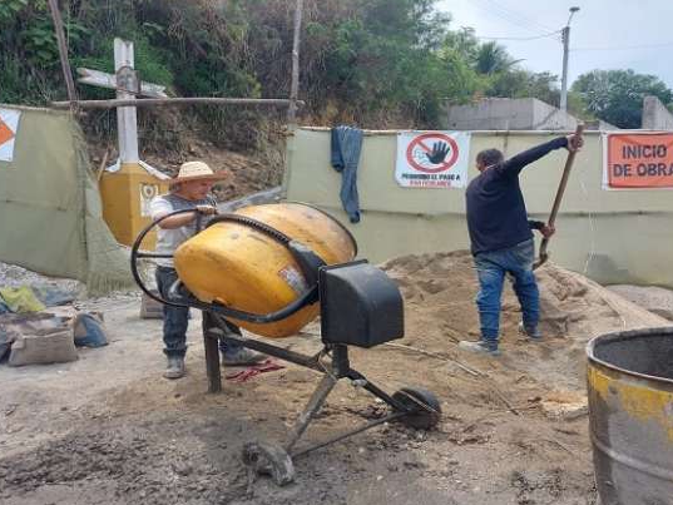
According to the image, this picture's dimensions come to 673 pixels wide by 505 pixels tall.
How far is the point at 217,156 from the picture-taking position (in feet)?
41.5

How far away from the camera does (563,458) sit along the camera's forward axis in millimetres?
3058

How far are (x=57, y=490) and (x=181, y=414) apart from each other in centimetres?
84

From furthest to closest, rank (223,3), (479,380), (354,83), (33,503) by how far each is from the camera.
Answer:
(354,83)
(223,3)
(479,380)
(33,503)

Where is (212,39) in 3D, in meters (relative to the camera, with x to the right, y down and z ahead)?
(-2.35, -4.03, 12.66)

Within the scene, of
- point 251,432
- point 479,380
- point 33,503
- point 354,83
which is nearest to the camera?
point 33,503

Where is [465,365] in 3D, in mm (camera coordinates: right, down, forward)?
(876, 766, 4550)

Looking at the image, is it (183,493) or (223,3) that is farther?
(223,3)

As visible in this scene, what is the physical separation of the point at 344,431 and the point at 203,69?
35.2 feet

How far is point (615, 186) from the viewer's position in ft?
23.2

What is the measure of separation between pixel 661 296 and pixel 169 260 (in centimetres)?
514

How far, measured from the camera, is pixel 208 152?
12485mm

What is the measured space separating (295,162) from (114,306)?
2.72 metres

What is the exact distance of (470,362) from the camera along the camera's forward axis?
15.3ft

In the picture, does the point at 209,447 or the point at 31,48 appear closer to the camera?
the point at 209,447

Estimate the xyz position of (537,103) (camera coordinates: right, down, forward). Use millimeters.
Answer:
(6797, -5056, 22734)

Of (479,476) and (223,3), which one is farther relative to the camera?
(223,3)

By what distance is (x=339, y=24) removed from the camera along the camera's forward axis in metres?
15.5

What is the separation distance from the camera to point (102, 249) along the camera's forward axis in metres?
6.87

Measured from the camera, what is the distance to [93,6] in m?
10.9

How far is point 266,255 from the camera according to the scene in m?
2.89

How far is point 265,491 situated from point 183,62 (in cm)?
1099

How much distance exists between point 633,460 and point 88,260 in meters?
5.84
